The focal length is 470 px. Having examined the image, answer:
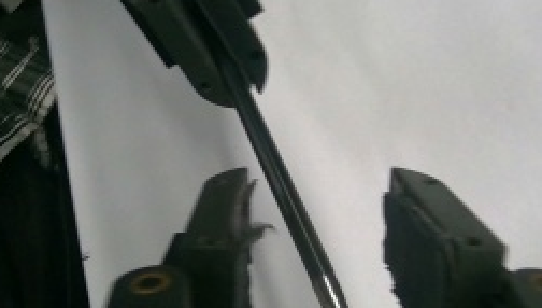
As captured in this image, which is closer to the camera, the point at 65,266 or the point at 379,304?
the point at 379,304

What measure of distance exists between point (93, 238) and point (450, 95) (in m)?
0.17

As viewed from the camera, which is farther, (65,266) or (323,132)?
(65,266)

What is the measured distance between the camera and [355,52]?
0.21 metres

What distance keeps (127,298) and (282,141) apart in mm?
143

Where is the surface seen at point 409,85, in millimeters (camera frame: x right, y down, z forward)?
(60, -29, 203)

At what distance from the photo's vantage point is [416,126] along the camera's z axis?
0.651 ft

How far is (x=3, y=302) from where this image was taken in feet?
0.79

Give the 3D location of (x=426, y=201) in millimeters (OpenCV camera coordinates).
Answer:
(30, 9, 89)

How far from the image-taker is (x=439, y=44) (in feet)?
0.67

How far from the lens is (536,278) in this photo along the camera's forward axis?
7.1 cm

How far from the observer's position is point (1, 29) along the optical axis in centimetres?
34.9

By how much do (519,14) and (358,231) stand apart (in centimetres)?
11.6

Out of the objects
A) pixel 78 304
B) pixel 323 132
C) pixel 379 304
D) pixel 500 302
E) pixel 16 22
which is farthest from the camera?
pixel 16 22

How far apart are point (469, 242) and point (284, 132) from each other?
0.451ft

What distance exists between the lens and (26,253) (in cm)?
26.1

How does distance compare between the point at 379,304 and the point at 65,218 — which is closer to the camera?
the point at 379,304

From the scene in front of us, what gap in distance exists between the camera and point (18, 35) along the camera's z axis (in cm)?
33.8

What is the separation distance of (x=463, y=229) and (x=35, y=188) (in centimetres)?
26.7

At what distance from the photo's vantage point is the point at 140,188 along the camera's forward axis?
0.697ft

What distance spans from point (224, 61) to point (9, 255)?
19.7 centimetres

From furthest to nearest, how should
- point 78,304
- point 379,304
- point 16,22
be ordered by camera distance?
point 16,22 → point 78,304 → point 379,304

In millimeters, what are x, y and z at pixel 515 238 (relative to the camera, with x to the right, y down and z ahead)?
(97, 33, 182)
